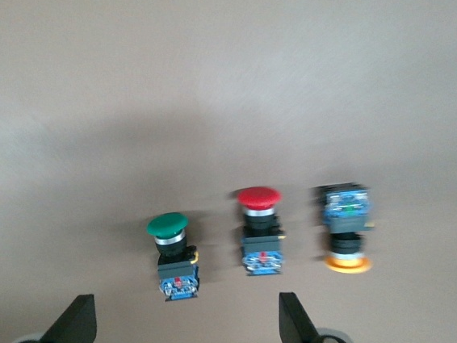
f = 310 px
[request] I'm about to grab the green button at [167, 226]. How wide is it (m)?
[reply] 0.04m
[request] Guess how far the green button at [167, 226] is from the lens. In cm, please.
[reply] 28cm
